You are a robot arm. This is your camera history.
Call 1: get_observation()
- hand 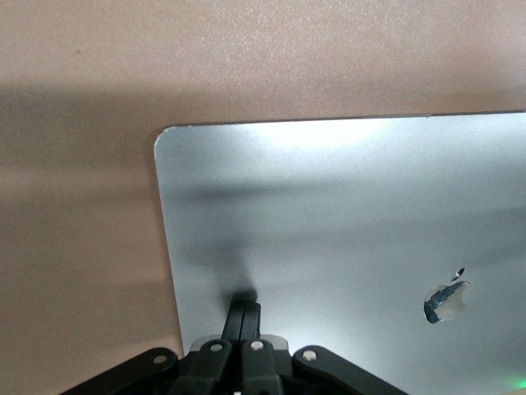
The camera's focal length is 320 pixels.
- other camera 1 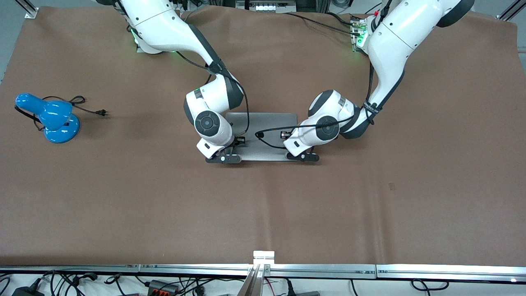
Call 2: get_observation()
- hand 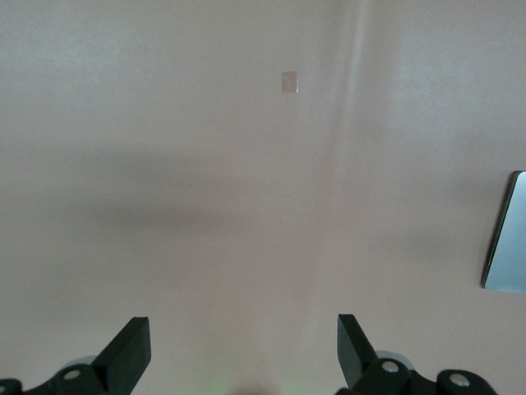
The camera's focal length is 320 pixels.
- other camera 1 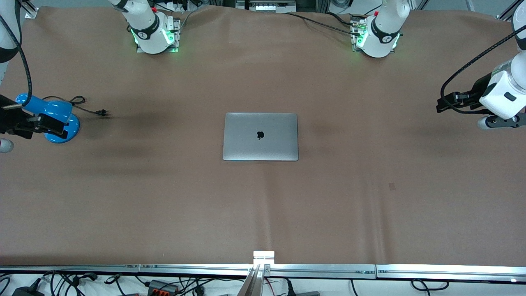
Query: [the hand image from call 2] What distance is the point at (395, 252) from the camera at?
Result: 54.3 centimeters
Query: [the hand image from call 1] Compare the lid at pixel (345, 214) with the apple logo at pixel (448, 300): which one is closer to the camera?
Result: the lid
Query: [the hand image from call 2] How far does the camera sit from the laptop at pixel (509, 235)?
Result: 52.7 centimeters
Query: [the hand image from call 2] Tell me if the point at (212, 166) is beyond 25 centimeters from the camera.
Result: yes
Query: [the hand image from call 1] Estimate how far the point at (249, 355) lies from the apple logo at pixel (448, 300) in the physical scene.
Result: 15.3 centimeters
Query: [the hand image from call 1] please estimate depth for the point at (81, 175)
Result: 12.8 centimeters
